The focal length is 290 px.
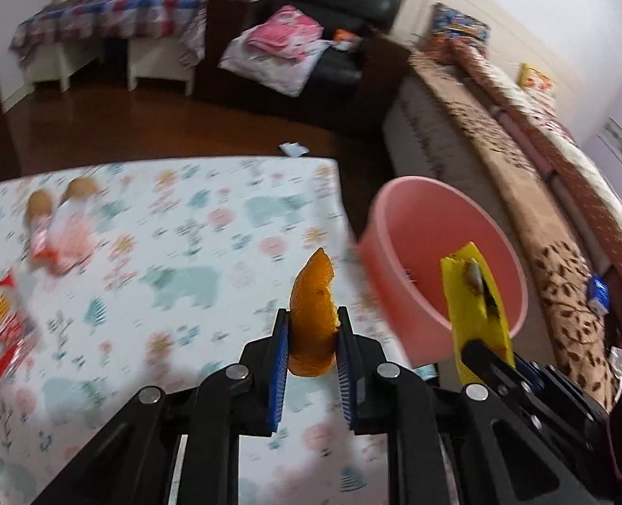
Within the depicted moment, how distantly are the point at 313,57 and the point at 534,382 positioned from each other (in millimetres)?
1281

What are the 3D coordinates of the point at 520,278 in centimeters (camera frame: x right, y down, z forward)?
(26.7, 3.5, 29.8)

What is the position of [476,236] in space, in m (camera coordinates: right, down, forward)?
(0.236, -0.022, 0.365)

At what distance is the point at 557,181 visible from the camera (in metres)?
0.59

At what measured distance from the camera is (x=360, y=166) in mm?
1233

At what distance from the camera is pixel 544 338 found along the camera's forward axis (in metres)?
0.37

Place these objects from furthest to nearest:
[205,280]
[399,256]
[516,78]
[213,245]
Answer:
[516,78], [399,256], [213,245], [205,280]

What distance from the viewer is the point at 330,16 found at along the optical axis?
1.17 metres

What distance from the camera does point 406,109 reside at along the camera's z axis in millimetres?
1069

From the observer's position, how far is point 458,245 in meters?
0.39

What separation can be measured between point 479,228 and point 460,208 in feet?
0.13

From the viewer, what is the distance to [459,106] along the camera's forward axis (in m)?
0.79

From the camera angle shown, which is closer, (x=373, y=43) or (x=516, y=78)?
(x=373, y=43)

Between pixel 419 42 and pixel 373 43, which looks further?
pixel 419 42

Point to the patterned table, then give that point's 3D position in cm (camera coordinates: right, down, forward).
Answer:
(222, 218), at (-8.4, -3.2, 26.6)

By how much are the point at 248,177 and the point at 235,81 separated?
1.10 m

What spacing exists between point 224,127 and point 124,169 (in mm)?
1026

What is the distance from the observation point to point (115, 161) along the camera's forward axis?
0.89 m
